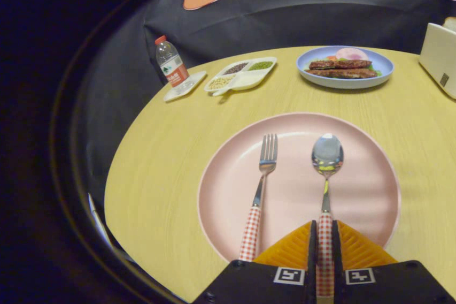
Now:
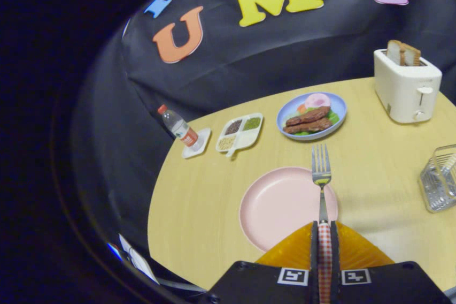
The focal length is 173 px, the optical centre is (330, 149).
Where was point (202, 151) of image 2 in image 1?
[188, 92]
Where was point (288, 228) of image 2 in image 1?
[286, 221]
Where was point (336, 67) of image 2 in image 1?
[372, 36]
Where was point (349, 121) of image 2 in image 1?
[393, 82]
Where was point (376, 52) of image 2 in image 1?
[432, 24]
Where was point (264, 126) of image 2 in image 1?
[276, 69]
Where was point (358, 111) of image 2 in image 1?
[403, 75]
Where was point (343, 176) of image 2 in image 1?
[391, 142]
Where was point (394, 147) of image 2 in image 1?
[450, 121]
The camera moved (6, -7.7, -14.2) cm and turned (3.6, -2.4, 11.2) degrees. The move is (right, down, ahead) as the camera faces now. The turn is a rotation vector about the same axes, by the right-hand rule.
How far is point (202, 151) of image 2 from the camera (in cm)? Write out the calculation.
Match in image 1: (188, 92)
Lens distortion: too large to triangulate
Estimated depth ≈ 45.5 cm
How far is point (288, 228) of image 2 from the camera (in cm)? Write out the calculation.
Match in image 1: (286, 221)
Lens distortion: too large to triangulate
Estimated depth ≈ 28.2 cm
